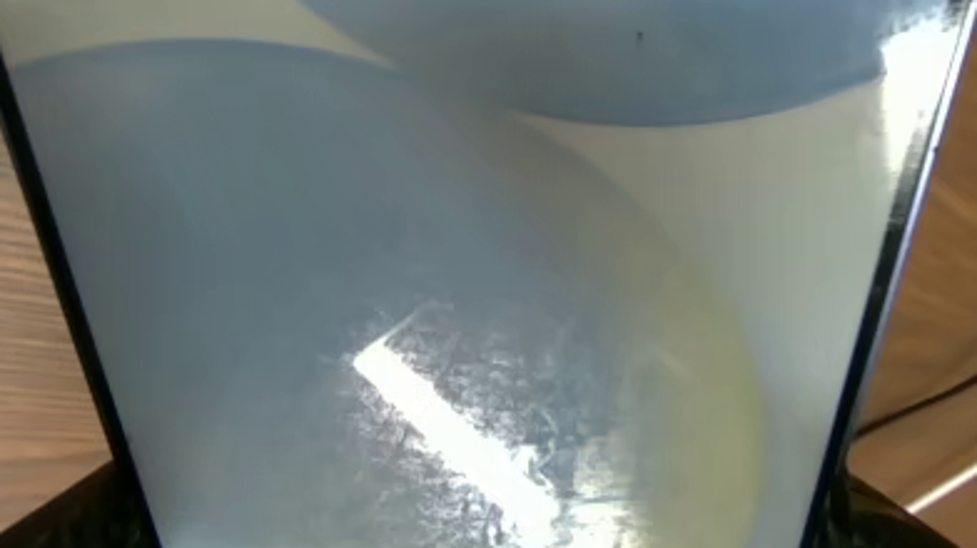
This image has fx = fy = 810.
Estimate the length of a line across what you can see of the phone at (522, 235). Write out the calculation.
Actual size ≈ 7.4 cm
Opposite edges: (41, 235), (908, 235)
Size in pixels = 908 - 41 = 867 px
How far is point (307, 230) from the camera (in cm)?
6.9
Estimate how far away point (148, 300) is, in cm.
7.2
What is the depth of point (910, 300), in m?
0.327
